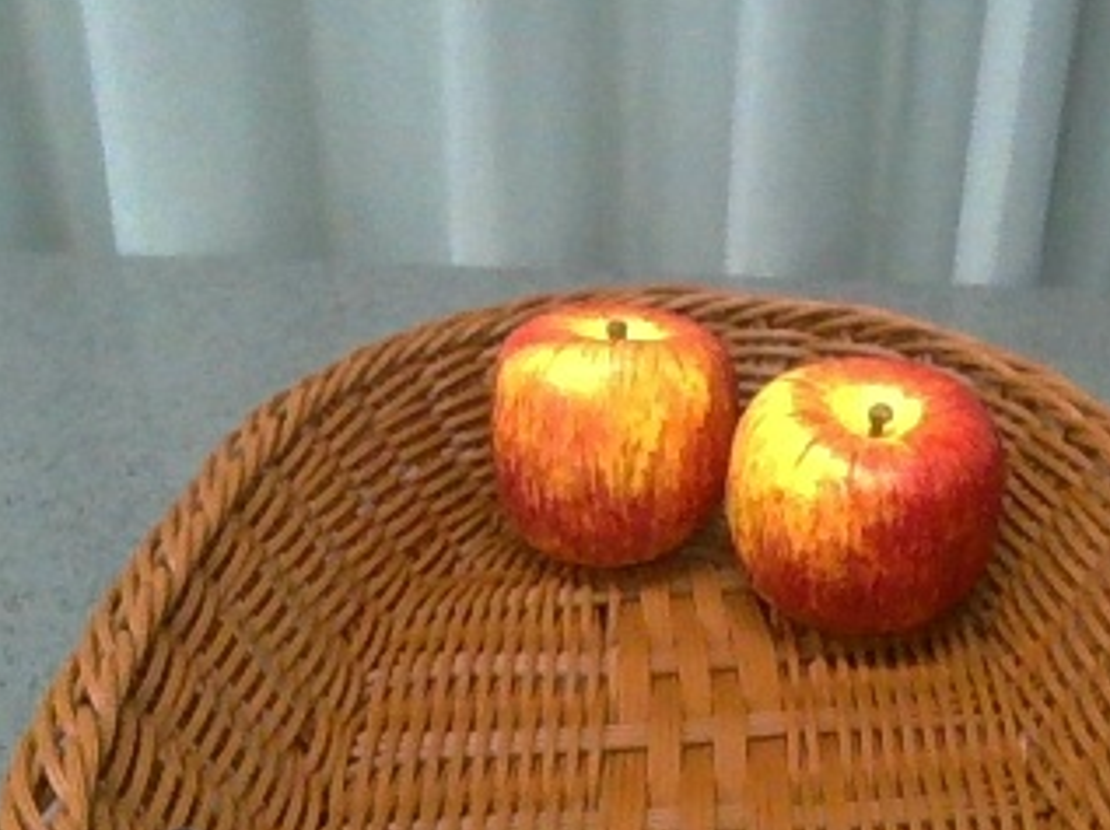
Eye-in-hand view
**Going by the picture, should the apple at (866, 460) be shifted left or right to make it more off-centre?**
right

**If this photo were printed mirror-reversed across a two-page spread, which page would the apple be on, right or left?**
left

